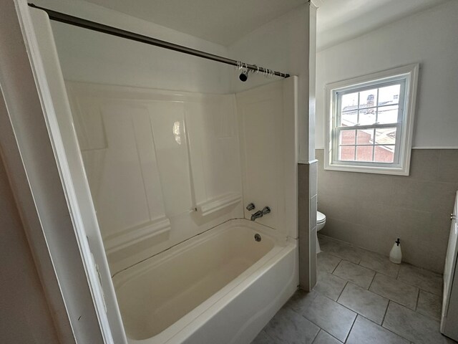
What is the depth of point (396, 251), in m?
1.87
